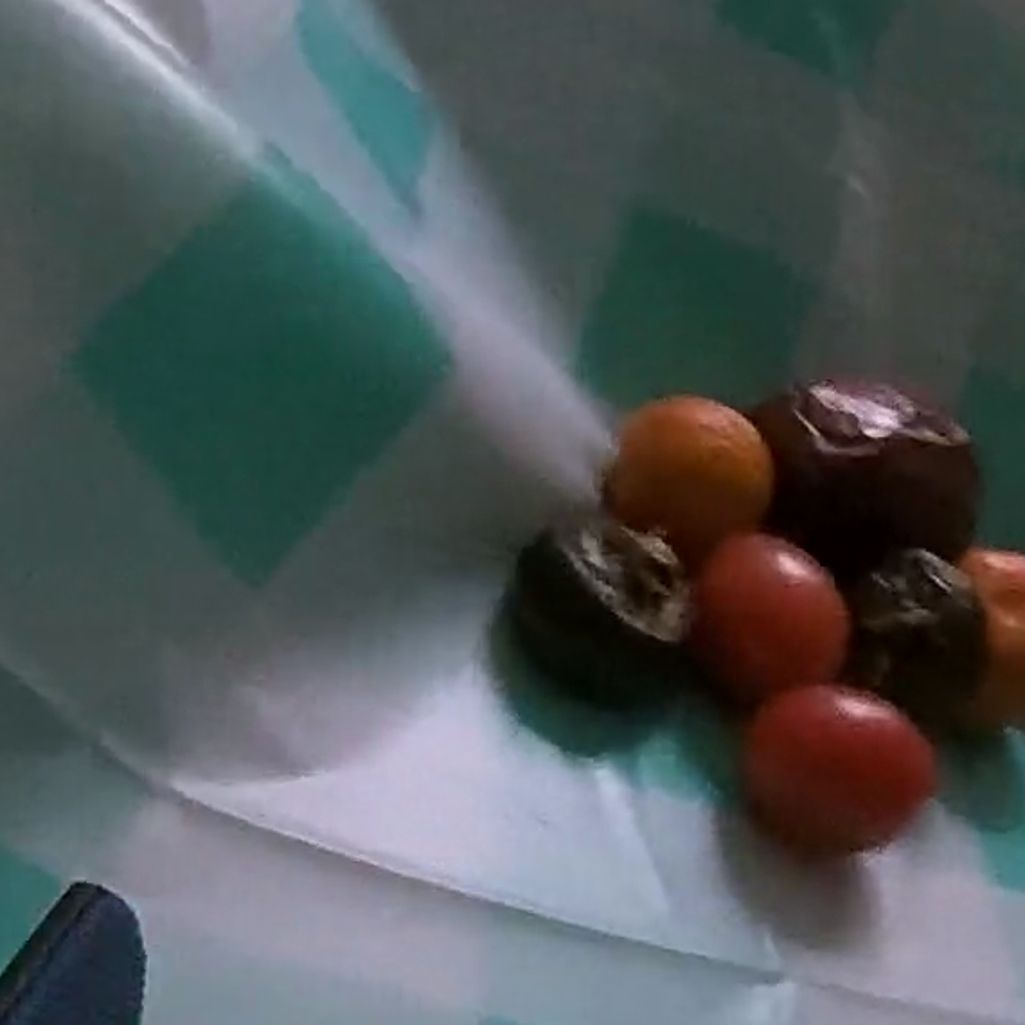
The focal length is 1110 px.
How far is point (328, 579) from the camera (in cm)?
18.4
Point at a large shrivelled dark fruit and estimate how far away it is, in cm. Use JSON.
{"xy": [876, 464], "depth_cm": 24.5}
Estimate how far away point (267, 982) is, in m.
0.145
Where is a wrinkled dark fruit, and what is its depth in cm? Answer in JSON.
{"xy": [599, 601], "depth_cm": 21.1}
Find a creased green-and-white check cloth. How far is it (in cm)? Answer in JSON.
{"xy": [243, 407], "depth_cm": 15.7}
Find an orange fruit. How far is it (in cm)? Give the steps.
Location: (691, 470)
Edge pixels: (621, 429), (761, 524)
Size in pixels = sqrt((761 - 621)**2 + (524 - 429)**2) = 169 px
True size ~ 3.7 cm
Depth = focal length * true size / size in pixels = 1110 * 3.7 / 169 = 24.3 cm
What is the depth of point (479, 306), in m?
0.236
